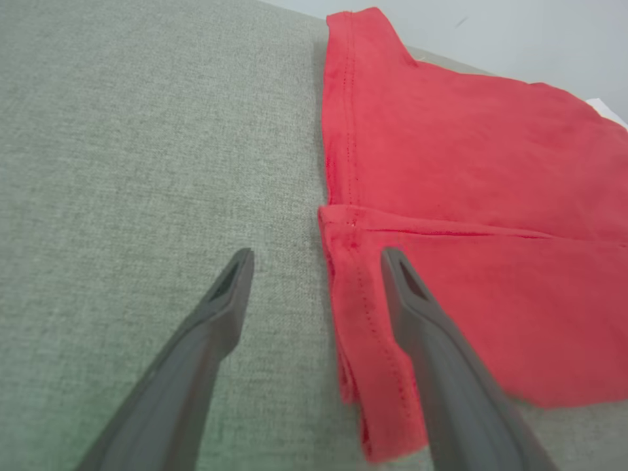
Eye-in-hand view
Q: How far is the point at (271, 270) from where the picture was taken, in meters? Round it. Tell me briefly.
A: The distance between the lens and the point at (271, 270) is 0.12 m.
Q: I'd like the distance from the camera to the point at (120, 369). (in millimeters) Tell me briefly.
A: In this image, the depth of the point at (120, 369) is roughly 93 mm.
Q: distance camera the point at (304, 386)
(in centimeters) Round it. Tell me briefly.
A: The point at (304, 386) sits 10 cm from the camera.
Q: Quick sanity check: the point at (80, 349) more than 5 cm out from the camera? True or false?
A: true
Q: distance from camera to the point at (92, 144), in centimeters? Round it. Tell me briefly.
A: The point at (92, 144) is at a depth of 13 cm.
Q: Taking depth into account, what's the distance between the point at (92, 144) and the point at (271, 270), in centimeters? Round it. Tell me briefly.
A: The point at (92, 144) and the point at (271, 270) are 9 cm apart.
